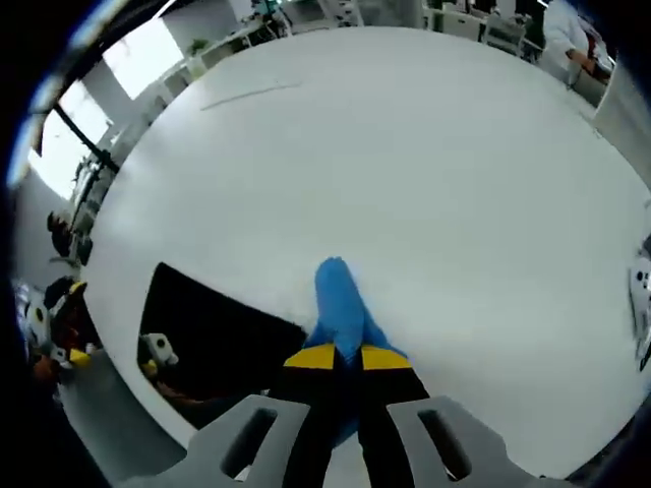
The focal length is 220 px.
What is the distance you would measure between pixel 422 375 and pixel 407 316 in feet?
0.162

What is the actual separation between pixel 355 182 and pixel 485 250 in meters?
0.138

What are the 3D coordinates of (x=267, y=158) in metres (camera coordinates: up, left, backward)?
(0.111, 0.084, -0.237)

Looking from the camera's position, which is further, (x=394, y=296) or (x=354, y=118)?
(x=354, y=118)

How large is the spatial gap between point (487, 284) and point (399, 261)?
8.2 cm

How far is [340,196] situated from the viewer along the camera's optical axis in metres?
0.198

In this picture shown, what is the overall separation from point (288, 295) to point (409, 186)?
0.147m

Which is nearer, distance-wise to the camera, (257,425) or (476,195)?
(257,425)

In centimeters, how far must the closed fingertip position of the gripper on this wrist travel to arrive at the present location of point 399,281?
5.9

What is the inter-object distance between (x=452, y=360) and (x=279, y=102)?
1.358ft

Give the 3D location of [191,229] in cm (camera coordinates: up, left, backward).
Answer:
(2.4, 17.6, -22.0)

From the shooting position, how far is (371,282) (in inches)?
6.47

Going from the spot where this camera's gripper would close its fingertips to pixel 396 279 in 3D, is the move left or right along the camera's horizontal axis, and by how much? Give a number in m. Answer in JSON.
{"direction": "right", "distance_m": 0.036}

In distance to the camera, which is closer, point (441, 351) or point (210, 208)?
point (441, 351)

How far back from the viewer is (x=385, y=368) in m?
0.079

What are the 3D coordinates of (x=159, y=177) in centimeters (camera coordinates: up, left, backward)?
(13.8, 34.2, -29.4)

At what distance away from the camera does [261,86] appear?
0.342m

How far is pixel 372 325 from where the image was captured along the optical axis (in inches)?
4.47

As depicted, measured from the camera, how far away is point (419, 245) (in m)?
0.168

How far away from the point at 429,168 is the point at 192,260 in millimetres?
273

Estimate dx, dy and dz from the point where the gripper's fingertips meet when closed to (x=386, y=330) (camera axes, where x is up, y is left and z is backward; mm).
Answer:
(-6, -26, -22)

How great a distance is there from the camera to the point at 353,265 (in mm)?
171

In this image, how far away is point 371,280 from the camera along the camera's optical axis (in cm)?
16.5

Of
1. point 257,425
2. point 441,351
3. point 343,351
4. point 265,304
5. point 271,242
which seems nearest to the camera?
point 257,425

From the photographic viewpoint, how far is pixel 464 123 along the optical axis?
214 millimetres

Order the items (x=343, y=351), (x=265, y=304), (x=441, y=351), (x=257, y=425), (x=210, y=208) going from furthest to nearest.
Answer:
(x=210, y=208) > (x=265, y=304) > (x=441, y=351) > (x=343, y=351) > (x=257, y=425)

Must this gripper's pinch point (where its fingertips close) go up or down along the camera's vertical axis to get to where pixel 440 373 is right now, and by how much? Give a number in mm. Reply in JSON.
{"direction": "down", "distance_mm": 40}
